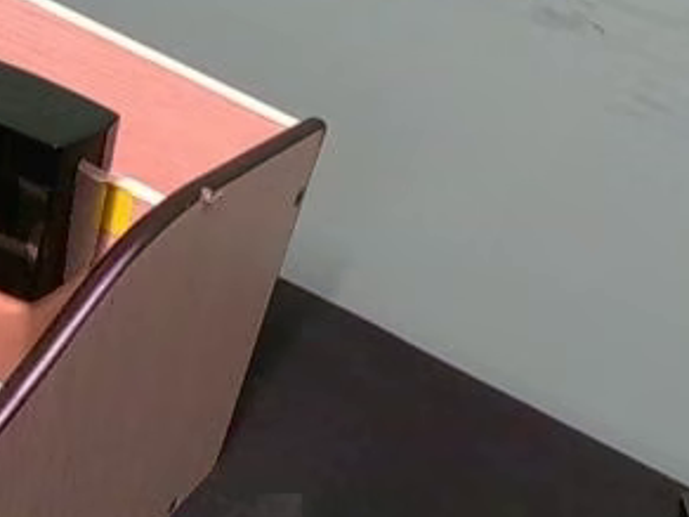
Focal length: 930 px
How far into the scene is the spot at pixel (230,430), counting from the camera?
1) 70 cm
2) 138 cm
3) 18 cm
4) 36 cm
4)
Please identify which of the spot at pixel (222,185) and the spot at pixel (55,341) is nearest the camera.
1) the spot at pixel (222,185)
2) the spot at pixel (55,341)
2)
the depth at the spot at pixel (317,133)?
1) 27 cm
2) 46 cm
1)
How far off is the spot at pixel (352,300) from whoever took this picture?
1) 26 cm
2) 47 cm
2)
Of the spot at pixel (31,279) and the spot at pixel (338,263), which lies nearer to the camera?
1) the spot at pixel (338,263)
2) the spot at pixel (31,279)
2)
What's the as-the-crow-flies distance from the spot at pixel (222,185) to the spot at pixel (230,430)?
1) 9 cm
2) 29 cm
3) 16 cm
3)
